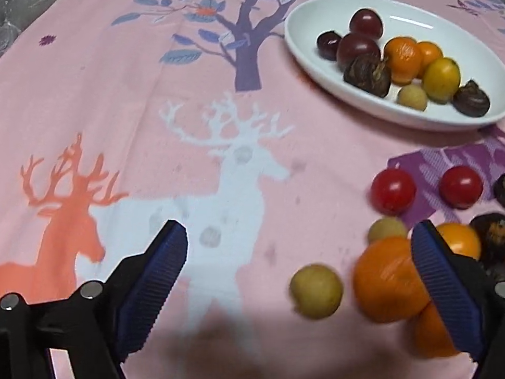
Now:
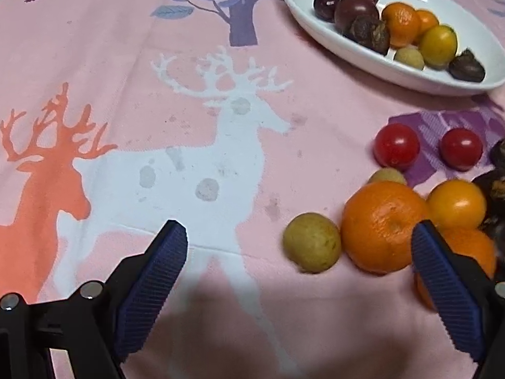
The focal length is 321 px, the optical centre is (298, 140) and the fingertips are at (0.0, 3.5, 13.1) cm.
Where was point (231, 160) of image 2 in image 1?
[233, 207]
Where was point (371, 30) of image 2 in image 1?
[370, 70]
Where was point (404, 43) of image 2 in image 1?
[408, 79]
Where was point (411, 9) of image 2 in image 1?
[413, 43]
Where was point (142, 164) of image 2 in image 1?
[151, 211]
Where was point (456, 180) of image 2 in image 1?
[453, 223]
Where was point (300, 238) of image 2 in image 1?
[298, 284]
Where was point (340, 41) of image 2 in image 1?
[339, 85]
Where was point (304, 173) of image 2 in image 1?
[302, 220]
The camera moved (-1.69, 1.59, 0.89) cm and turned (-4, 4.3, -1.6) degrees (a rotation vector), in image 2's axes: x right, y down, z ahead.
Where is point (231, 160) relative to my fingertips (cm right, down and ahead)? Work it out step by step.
Same point in image 1: (233, 207)
Lens distortion: small
Corrected for the turn = (233, 207) rotated by (4, -4.3, 1.6) degrees = (207, 183)
Disparity in x = 207 - 231 = -24 px
Pixels from centre = 207 - 298 = -91 px
Depth = (focal length × move right - pixels from centre × move ahead) / disparity = (321 × (-1.69) - (-91) × 0.89) / (-24) = (-542.49 - (-80.99)) / (-24) = -461.5 / (-24) = 19.2 cm
Right of the camera = (x - centre x) × depth / focal length = (231 - 298) × 19.2 / 321 = -4.0 cm
Down from the camera = (y - centre y) × depth / focal length = (160 - 140) × 19.2 / 321 = 1.2 cm
From the fingertips = (right, down, depth) - fingertips = (-4.0, 1.2, 19.2) - (0.0, 3.5, 13.1) = (-4.0, -2.3, 6.1) cm
Between the fingers? no
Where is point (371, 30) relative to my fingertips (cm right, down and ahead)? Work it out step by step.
Same point in image 1: (370, 70)
Lens distortion: too large to triangulate
Depth ≈ 24.4 cm
Right of the camera ≈ 5.9 cm
Down from the camera ≈ -8.9 cm
From the fingertips = (right, down, depth) - fingertips = (5.9, -8.9, 24.4) - (0.0, 3.5, 13.1) = (5.9, -12.4, 11.3) cm
Between the fingers? no
